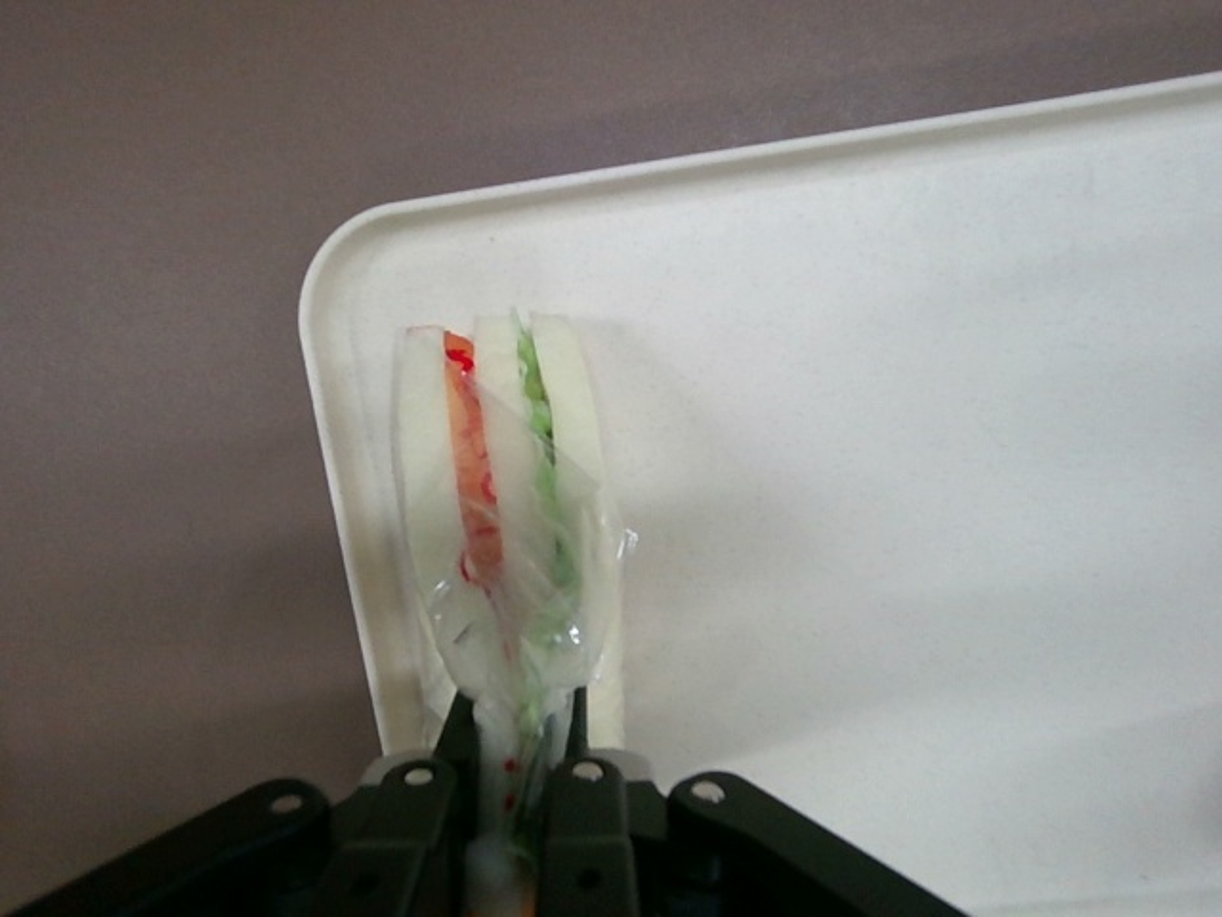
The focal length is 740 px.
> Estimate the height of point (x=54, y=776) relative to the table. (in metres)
0.000
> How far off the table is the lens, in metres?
0.229
